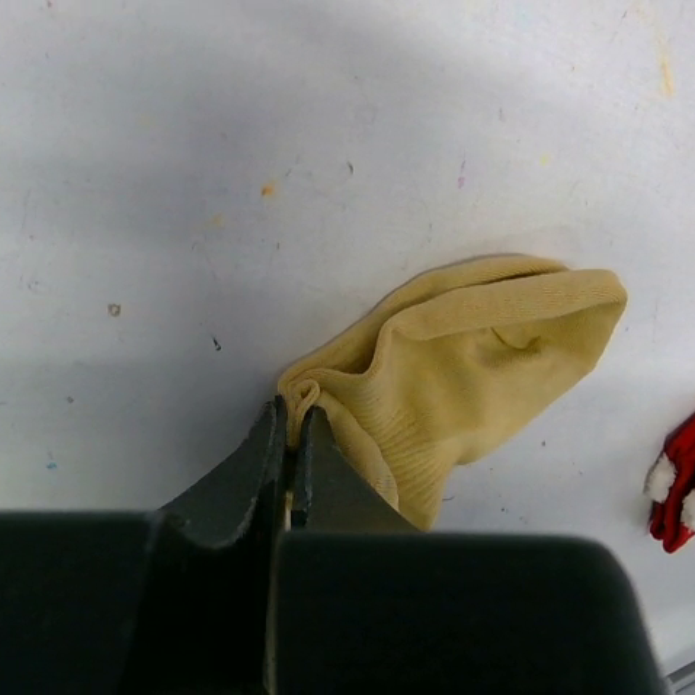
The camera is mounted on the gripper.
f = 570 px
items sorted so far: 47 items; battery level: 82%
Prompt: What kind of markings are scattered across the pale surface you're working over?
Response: small coloured specks and stains

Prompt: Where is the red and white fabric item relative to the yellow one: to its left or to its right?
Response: to its right

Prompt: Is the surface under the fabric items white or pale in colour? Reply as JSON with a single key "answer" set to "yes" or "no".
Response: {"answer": "yes"}

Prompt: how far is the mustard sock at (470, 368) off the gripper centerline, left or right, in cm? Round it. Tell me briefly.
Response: Maybe 5 cm to the right.

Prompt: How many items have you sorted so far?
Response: You have sorted 47 items so far.

